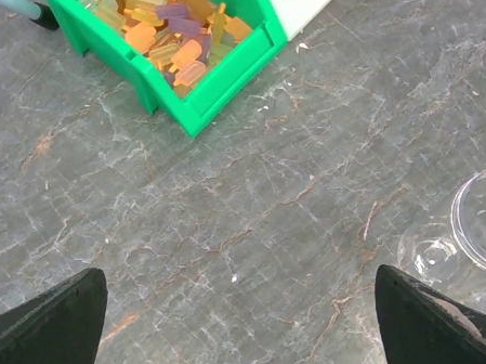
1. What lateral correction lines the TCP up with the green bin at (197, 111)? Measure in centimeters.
3.3 cm to the left
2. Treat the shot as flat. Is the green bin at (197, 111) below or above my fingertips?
above
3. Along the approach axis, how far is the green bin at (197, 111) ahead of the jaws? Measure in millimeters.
218 mm
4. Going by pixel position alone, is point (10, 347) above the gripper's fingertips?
no
